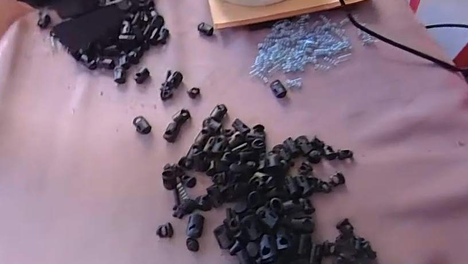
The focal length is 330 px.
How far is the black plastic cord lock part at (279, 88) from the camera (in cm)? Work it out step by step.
Endpoints: (272, 81), (284, 97)
Actual size ≈ 2.2 cm
Size in pixels = √((284 − 272)² + (97 − 81)²) = 20 px
Distance = focal length × actual size ÷ size in pixels = 330 × 2.2 ÷ 20 = 36.3 cm
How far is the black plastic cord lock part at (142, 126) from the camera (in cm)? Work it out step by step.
Endpoints: (135, 117), (147, 133)
Actual size ≈ 2.2 cm
Size in pixels = √((147 − 135)² + (133 − 117)²) = 20 px
Distance = focal length × actual size ÷ size in pixels = 330 × 2.2 ÷ 20 = 36.3 cm
